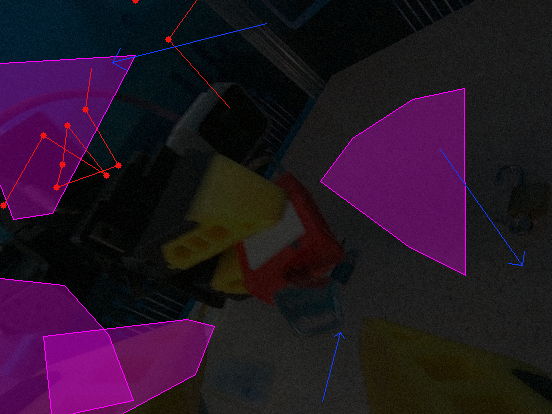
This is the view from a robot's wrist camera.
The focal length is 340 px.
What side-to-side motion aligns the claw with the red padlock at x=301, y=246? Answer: Just about 0.8 centimeters to the right.
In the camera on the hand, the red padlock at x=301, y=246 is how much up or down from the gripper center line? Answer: Go 0.5 centimeters up.
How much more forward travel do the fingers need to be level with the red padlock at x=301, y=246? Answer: 3.8 centimeters along the approach axis.
